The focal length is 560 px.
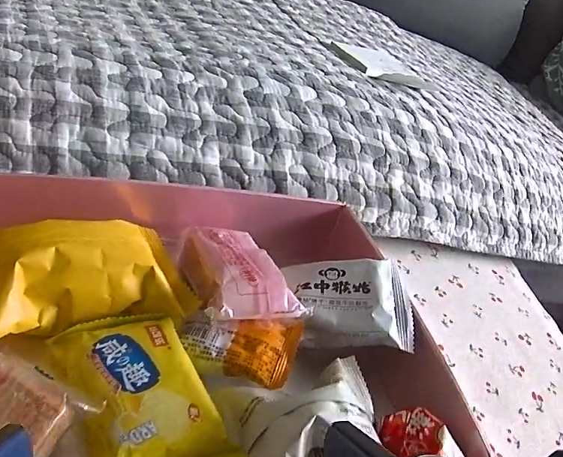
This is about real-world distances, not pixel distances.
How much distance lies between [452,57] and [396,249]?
2.040ft

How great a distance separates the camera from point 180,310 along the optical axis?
26.7 centimetres

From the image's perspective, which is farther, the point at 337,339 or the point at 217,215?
the point at 217,215

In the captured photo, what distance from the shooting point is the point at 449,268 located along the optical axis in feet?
1.522

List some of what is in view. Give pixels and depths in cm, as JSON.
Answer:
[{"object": "pink wafer pack", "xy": [236, 267], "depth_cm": 27.8}, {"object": "white pack", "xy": [353, 297], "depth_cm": 30.4}, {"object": "red packet", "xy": [413, 428], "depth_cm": 24.0}, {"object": "yellow chips bag", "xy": [150, 402], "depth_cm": 21.6}, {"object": "checked quilt", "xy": [143, 79], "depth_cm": 37.3}]

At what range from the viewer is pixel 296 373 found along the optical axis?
30.0 centimetres

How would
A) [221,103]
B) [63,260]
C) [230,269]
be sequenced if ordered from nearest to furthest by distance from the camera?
[63,260] < [230,269] < [221,103]

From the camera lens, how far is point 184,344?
264 mm

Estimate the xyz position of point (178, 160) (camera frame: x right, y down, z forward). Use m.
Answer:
(-0.066, -0.044, 0.357)

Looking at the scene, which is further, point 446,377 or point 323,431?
point 446,377

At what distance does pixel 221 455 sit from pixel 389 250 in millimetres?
264

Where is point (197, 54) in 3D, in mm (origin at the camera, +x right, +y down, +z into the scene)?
(-63, -140, 432)

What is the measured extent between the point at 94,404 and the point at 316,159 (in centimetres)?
25.2

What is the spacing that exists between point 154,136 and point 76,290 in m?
0.144

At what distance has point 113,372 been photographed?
0.732 ft

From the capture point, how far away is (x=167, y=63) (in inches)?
15.85

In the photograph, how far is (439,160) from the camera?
1.557ft

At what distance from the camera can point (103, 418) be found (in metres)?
0.205
